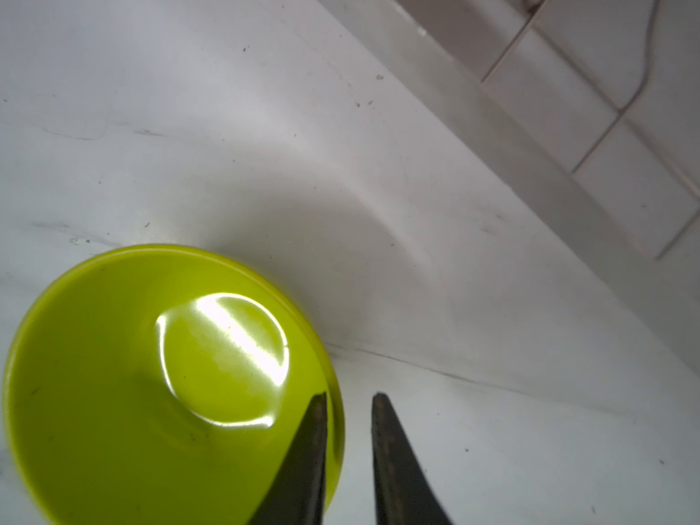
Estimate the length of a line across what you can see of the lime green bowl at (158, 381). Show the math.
Actual size ≈ 10.9 cm
Edge pixels: (3, 385), (338, 385)
Apparent size = 338 − 3 = 335 px
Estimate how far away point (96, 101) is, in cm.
13.6
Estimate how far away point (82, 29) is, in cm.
13.3
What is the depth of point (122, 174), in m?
0.140
